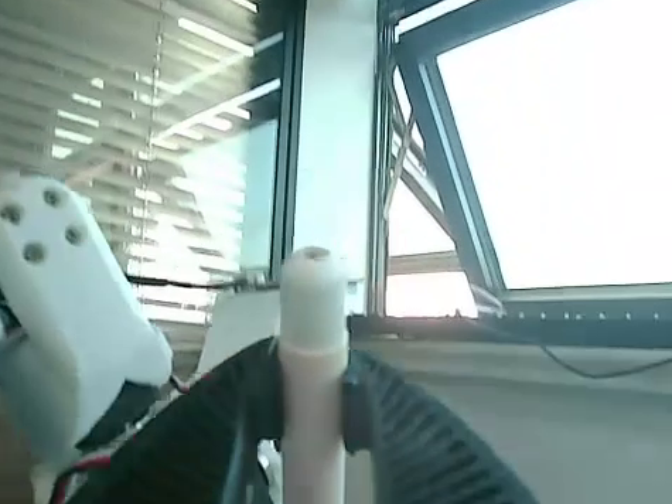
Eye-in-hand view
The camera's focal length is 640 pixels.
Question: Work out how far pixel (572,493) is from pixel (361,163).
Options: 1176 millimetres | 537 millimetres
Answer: 537 millimetres

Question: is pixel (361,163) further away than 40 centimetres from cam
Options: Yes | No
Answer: Yes

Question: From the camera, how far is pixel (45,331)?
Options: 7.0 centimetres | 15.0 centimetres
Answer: 15.0 centimetres

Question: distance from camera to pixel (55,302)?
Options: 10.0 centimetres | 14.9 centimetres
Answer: 14.9 centimetres

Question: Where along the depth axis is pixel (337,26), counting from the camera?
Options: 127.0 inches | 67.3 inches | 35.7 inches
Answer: 35.7 inches

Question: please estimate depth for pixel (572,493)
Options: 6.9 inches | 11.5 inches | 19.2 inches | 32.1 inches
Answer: 19.2 inches

